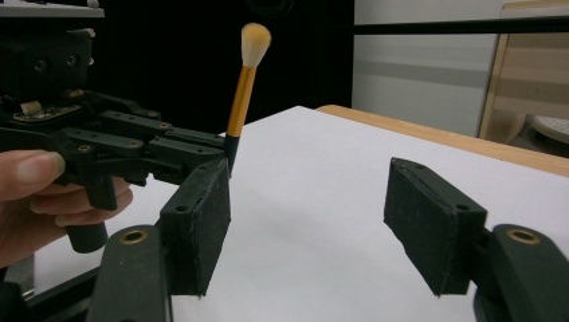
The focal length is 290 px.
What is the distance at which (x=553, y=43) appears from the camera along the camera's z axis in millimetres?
1048

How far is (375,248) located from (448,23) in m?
1.052

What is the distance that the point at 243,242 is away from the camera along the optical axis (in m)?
0.297

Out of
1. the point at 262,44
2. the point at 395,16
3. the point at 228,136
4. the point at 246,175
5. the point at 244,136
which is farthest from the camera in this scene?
the point at 395,16

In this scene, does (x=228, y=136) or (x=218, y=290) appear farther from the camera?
(x=218, y=290)

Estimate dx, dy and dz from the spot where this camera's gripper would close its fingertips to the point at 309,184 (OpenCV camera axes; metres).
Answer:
(0.024, 0.024, 0.264)

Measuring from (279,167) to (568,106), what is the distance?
1.280 m

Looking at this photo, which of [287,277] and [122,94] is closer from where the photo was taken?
[287,277]

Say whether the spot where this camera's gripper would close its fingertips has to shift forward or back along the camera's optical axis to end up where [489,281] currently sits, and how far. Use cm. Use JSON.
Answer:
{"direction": "back", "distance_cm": 4.9}

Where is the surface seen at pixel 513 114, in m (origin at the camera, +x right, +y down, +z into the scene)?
(1.173, -0.235, 1.479)

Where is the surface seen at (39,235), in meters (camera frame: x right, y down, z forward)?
(-0.169, 0.052, 0.200)

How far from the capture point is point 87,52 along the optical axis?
17.2 cm

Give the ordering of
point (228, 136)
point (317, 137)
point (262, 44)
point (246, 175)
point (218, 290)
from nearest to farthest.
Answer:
point (262, 44)
point (228, 136)
point (218, 290)
point (246, 175)
point (317, 137)

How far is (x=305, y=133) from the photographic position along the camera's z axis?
0.525m

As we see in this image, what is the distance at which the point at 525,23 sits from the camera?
0.854 metres

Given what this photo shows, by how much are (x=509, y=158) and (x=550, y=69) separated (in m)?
1.028

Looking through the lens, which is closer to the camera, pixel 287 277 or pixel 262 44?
pixel 262 44

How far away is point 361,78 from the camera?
175.6 centimetres

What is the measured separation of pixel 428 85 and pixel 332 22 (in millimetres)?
575

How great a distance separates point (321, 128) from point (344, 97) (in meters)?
1.109

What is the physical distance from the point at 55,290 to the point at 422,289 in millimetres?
303

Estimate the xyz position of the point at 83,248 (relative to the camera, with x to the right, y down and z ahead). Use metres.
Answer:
(-0.145, 0.064, 0.210)

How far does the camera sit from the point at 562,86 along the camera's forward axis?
1.077 m

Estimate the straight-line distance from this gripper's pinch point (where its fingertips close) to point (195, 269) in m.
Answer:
0.054

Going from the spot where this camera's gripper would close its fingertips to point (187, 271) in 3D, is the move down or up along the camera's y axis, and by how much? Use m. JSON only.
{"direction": "down", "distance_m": 0.022}

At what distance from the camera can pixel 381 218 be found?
0.304m

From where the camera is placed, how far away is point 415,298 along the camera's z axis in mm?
220
